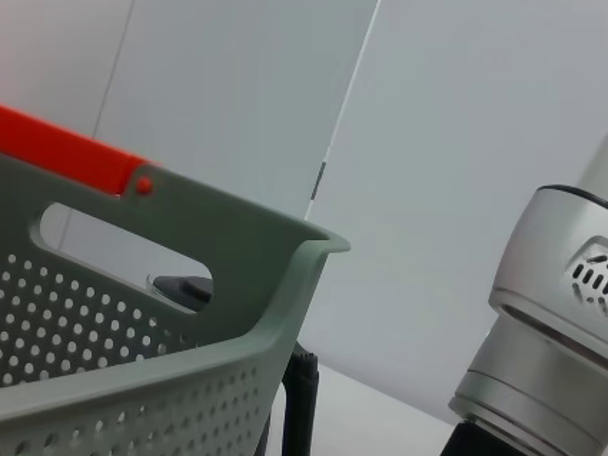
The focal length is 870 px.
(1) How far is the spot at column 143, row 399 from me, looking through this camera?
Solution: 24.6cm.
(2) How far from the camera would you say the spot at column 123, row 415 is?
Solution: 24.2cm.
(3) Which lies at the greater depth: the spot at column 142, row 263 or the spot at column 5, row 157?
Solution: The spot at column 142, row 263.
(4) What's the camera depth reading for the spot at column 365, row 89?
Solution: 95.2cm.
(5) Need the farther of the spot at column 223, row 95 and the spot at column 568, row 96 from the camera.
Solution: The spot at column 568, row 96.
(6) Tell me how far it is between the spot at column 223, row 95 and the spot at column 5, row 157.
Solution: 29.7cm.
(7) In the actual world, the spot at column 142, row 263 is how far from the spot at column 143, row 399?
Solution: 47.2cm.
